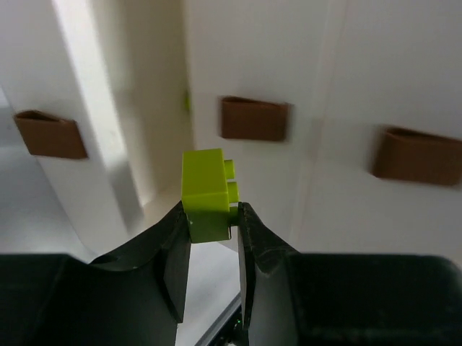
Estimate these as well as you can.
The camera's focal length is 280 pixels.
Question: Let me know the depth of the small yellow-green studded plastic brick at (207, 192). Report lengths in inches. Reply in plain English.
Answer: The small yellow-green studded plastic brick at (207, 192) appears at a camera distance of 4.9 in.

